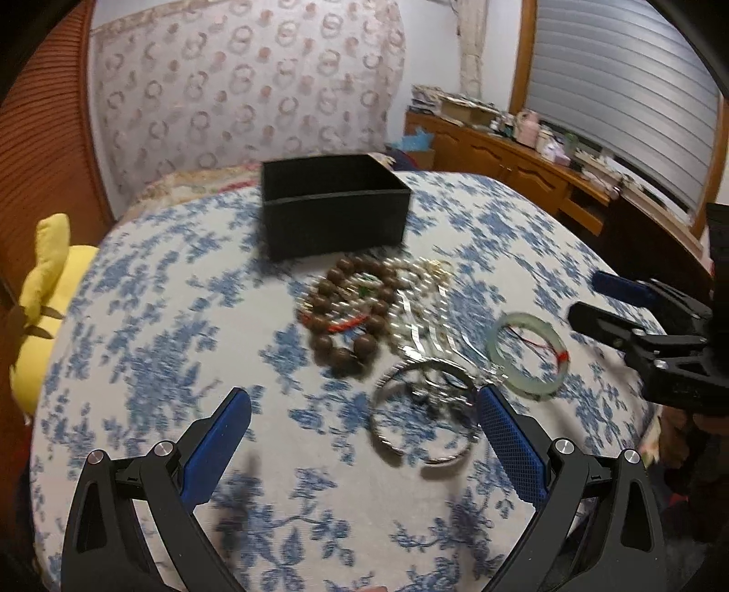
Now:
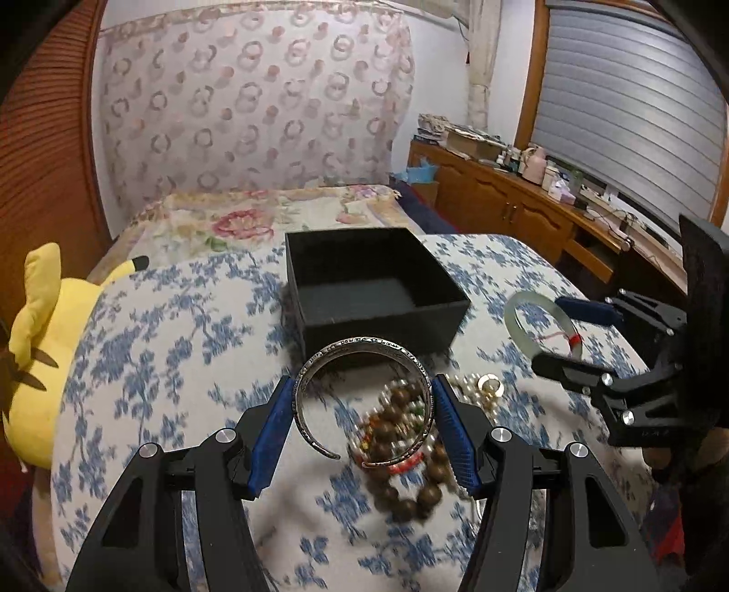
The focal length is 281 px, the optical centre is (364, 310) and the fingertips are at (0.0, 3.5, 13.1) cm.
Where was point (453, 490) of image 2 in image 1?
[395, 350]
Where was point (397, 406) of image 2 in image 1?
[340, 271]
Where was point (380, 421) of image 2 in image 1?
[322, 281]
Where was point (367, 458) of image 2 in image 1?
[309, 316]
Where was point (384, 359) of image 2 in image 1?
[338, 247]
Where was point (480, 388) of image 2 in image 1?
[430, 269]
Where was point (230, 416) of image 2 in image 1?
[202, 296]
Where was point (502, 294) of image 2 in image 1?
[467, 212]
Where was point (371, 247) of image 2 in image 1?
[337, 172]
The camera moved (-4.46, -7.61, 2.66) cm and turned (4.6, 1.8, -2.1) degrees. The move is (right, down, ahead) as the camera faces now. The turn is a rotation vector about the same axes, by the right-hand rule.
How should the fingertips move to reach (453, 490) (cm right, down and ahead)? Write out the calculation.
Same point in image 1: (395, 350)
Lens distortion: too large to triangulate
Depth by eye ≈ 14.9 cm
Right of the camera ≈ 5.8 cm
Down from the camera ≈ 11.8 cm
Offset = (right, down, depth) - fingertips = (5.8, 11.8, 14.9) - (0.0, 3.5, 13.1) = (5.8, 8.3, 1.8) cm
Would closing now pinch that exact spot? no
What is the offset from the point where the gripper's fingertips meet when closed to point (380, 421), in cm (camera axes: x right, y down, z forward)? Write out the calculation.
Same point in image 1: (322, 281)
Lens distortion: small
Corrected for the turn = (322, 281) rotated by (-4.6, -1.8, 2.1) degrees = (314, 302)
Shift in y = 302 - 421 = -119 px
Pixels from centre = 302 - 310 = -8 px
Depth = (focal length · move down - pixels from centre · move ahead) / shift = (281 · (-7.61) - (-8) · 2.66) / (-119) = (-2138.41 - (-21.28)) / (-119) = -2117.13 / (-119) = 17.8 cm
Right of the camera ≈ 1.1 cm
Down from the camera ≈ 7.4 cm
Offset = (right, down, depth) - fingertips = (1.1, 7.4, 17.8) - (0.0, 3.5, 13.1) = (1.1, 3.9, 4.7) cm
Would closing now pinch that exact spot? no
